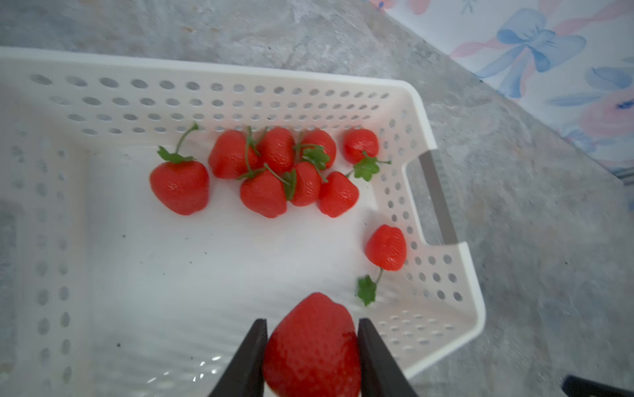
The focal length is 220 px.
Please report the distance between the lens and the spot at column 305, row 174. In millimetres, please. Reply in plain English.
Depth: 198 millimeters.
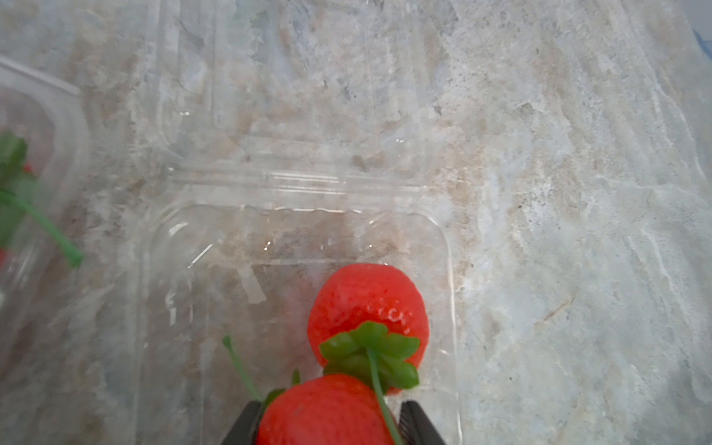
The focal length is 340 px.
Please report the distance between the lens and the spot at column 247, row 336. In millimetres, please. Reply in plain English.
Depth: 121 millimeters.
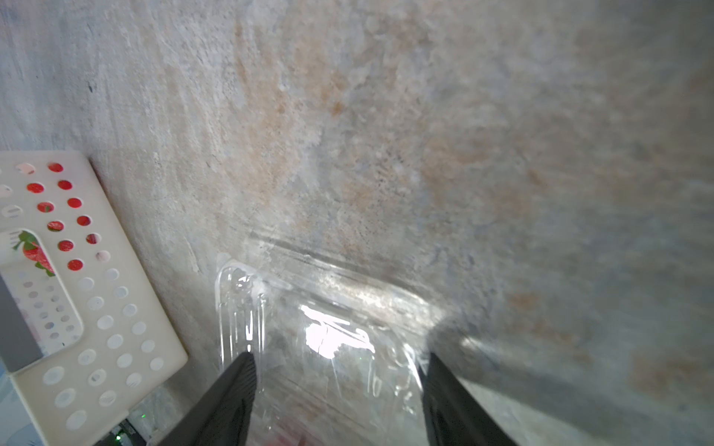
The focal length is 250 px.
Please report the distance between the lens and the spot at column 215, row 109. In millimetres, please. Reply in plain English.
Depth: 123 millimeters.
